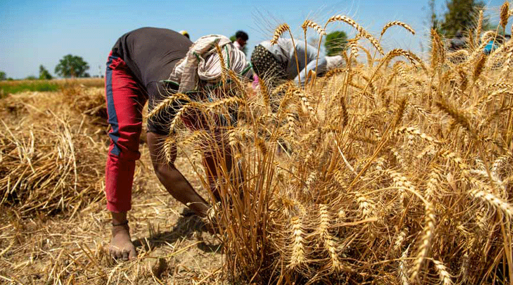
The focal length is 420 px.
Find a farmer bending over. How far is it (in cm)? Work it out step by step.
Location: (129, 101)
Opposite edges: (117, 257), (176, 33)
Span in the image = sqrt((176 - 117)^2 + (257 - 33)^2) = 232 px
Physical span ≈ 105.1 cm
Distance = focal length * physical span / span in the image = 420 * 105.1 / 232 = 190.3 cm
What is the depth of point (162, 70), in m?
1.75
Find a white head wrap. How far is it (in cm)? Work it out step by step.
Location: (208, 62)
Opposite edges: (169, 77), (240, 51)
Span in the image = sqrt((240 - 169)^2 + (77 - 51)^2) = 76 px
Physical span ≈ 30.2 cm
Distance = focal length * physical span / span in the image = 420 * 30.2 / 76 = 166.9 cm
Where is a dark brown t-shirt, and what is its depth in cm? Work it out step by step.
Location: (153, 66)
Opposite edges: (146, 28), (165, 134)
Span in the image = sqrt((165 - 146)^2 + (134 - 28)^2) = 108 px
Physical span ≈ 47.7 cm
Distance = focal length * physical span / span in the image = 420 * 47.7 / 108 = 185.5 cm
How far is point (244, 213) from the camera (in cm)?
155.6
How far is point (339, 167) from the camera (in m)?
1.57
